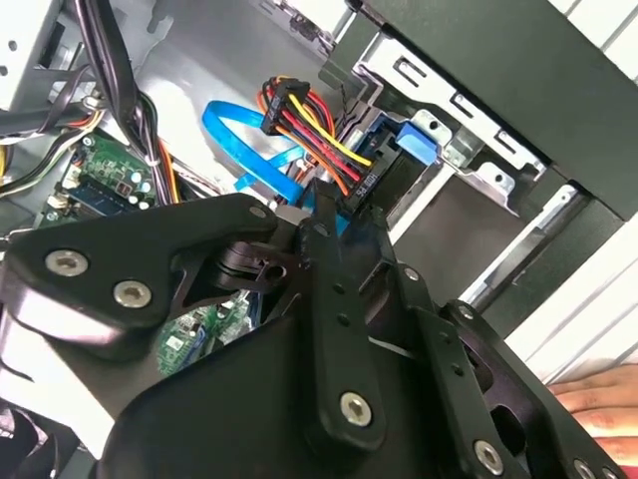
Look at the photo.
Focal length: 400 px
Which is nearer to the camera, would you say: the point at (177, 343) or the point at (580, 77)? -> the point at (580, 77)
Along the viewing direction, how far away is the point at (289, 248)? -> 0.117 m
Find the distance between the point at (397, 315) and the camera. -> 0.109 m
